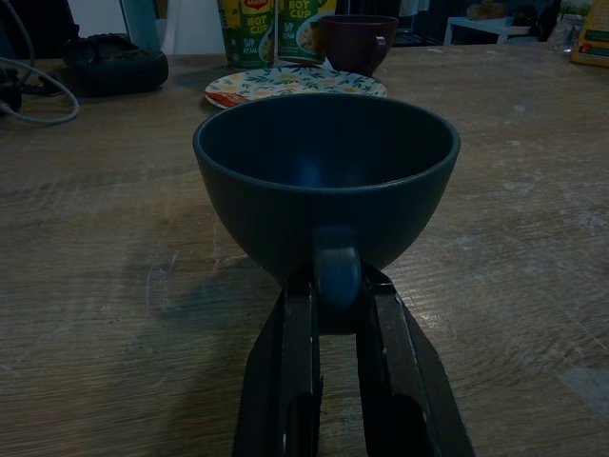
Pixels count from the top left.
For the handle located at [337, 268], the width is 11 millimeters.
By my estimate, the dark mug located at [358, 42] is 443 millimeters from the camera.
